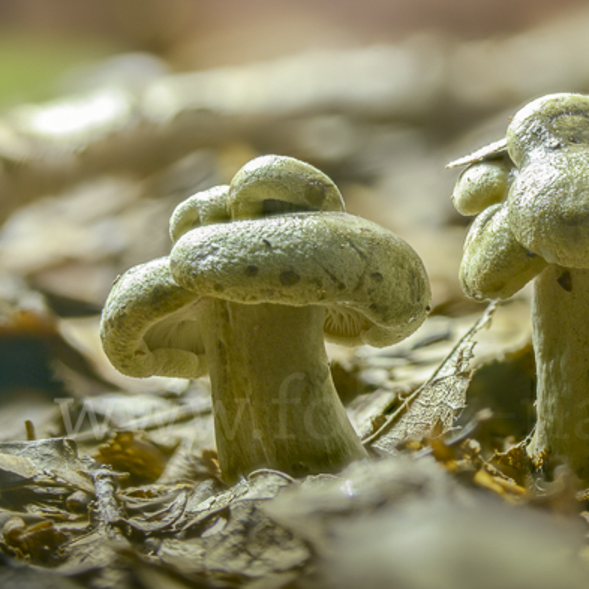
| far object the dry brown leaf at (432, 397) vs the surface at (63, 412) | the surface at (63, 412) |
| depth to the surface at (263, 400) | 237 mm |
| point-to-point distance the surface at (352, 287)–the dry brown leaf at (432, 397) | 51 mm |
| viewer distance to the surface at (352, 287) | 217 mm |
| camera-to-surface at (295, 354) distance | 238 mm |
